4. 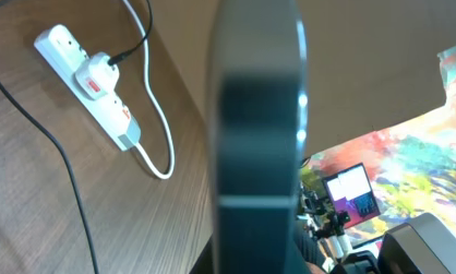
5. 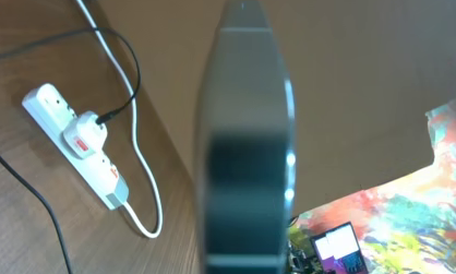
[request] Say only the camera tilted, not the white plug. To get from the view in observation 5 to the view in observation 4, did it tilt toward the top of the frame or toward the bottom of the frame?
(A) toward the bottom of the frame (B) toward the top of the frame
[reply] (A) toward the bottom of the frame
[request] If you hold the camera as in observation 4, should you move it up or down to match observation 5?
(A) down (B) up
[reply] (B) up
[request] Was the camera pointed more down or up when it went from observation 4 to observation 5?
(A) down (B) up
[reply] (B) up
